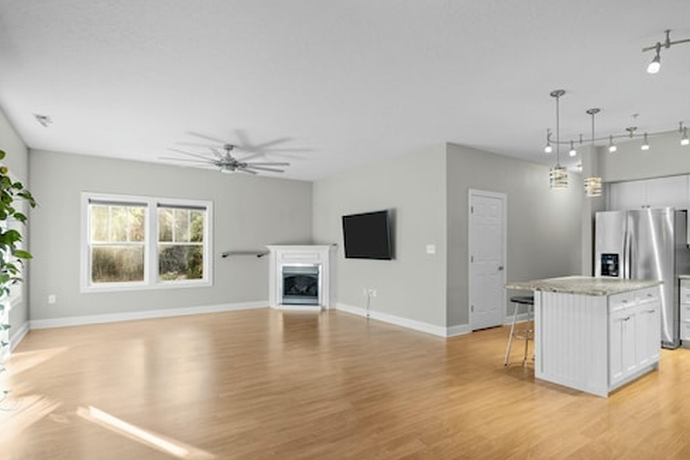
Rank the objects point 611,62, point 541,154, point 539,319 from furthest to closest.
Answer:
point 541,154 > point 539,319 > point 611,62

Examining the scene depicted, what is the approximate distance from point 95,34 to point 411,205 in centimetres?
423

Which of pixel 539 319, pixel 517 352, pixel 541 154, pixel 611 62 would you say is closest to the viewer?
pixel 611 62

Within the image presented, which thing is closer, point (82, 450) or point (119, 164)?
point (82, 450)

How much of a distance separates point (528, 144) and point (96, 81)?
5014mm

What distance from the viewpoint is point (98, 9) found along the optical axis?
2552 mm

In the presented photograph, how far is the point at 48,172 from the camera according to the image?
6.30 m

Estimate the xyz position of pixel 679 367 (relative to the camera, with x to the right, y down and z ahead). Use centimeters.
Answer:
(344, 141, 381)

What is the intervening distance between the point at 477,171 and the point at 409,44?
3311 millimetres

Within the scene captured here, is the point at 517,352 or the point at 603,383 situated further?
the point at 517,352

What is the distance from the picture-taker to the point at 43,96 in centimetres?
405

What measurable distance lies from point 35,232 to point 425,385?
239 inches

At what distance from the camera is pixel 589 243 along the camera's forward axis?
5376 mm

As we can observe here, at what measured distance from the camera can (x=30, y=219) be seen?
6.13m

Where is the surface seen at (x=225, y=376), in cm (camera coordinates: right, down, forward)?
(-114, 141, 385)

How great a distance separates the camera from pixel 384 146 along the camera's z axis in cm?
571

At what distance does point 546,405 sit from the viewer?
116 inches

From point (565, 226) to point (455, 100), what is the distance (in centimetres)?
437

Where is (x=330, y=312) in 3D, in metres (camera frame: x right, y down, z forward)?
(-0.24, 1.55, 7.40)

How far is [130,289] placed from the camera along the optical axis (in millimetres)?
6825

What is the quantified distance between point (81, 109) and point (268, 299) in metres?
4.71

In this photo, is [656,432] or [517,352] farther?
[517,352]

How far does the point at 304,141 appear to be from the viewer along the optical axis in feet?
18.2
